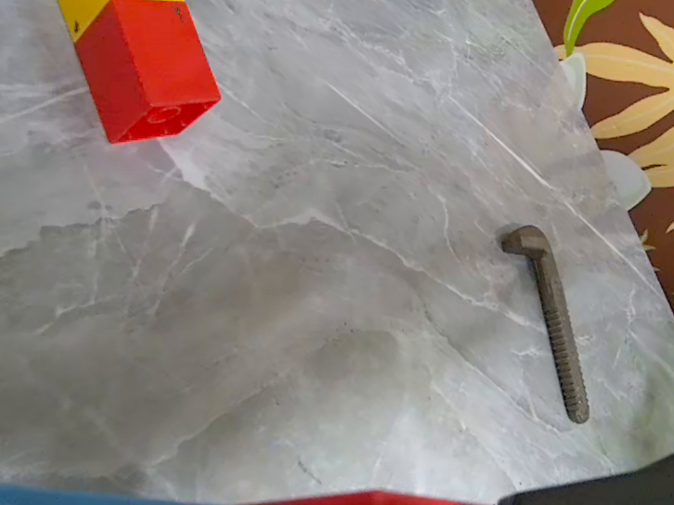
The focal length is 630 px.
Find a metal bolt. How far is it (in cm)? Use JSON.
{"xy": [526, 239], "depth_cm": 41.7}
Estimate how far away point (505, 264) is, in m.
0.410
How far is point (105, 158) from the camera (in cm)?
22.9
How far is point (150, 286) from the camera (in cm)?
22.6
